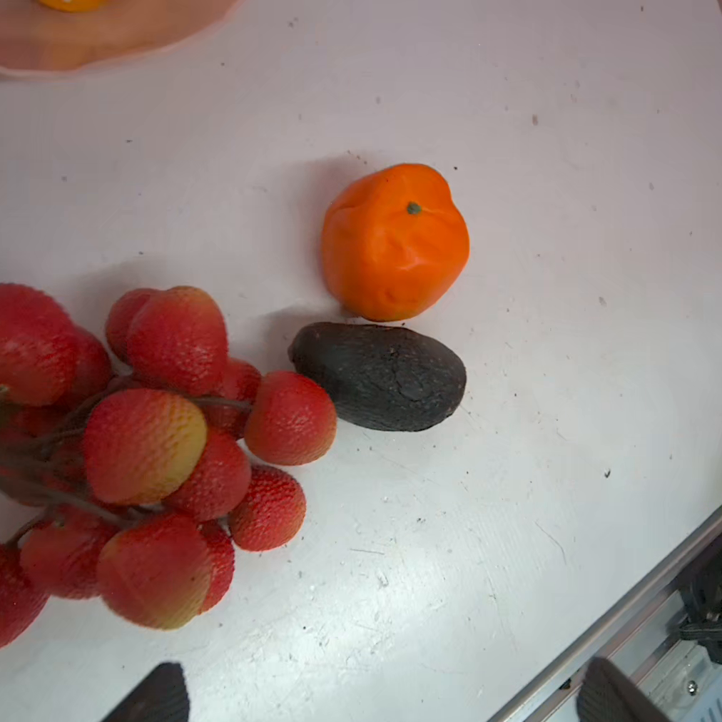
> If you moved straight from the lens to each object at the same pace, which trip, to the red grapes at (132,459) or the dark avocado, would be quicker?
the red grapes
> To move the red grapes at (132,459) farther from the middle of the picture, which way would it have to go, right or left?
left
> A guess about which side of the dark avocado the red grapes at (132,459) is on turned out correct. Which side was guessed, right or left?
left
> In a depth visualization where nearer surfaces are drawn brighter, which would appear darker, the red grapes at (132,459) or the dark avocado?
the dark avocado
